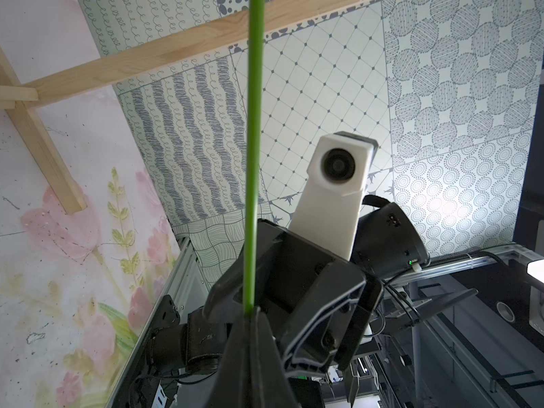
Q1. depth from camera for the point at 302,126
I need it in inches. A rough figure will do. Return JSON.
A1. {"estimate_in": 23}

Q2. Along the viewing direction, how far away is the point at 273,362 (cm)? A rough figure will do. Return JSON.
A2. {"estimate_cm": 7}

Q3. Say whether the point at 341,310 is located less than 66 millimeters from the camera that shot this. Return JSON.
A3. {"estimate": false}

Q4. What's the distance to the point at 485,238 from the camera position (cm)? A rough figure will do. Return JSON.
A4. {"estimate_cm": 75}

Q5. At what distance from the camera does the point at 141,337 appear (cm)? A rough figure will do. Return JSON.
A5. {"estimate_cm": 38}

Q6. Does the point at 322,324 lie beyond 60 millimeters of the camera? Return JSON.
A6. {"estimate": true}

